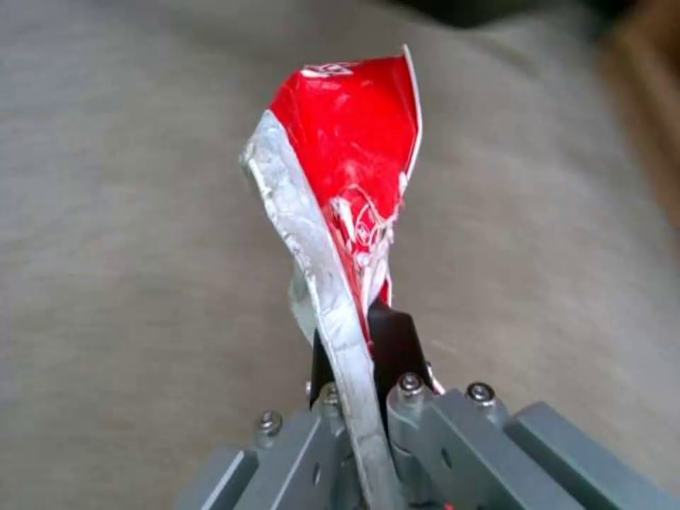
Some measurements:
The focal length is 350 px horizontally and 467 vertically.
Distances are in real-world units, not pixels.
**How far does pixel column 360, row 132 sit from pixel column 304, row 59?**
Just about 24.9 centimetres.

**How far does pixel column 21, row 225 sit from the red-and-white wrapper at column 348, row 155?**
Just about 19.0 centimetres.

**How far does pixel column 605, row 407 sit from pixel column 499, row 248?**
Just about 15.6 centimetres.

**How far does pixel column 486, row 375 sit from pixel column 473, row 89?**
Just about 30.6 centimetres.

**From the camera's point of view, how much farther is pixel column 21, row 225 than the red-and-white wrapper at column 348, row 155?**
Depth difference is 6.6 centimetres.

**Work out whether pixel column 304, row 59 or pixel column 360, row 132 is the more distant one.**
Pixel column 304, row 59, by depth.

**Give me the depth of pixel column 473, row 89.**
It's about 47.0 centimetres away.

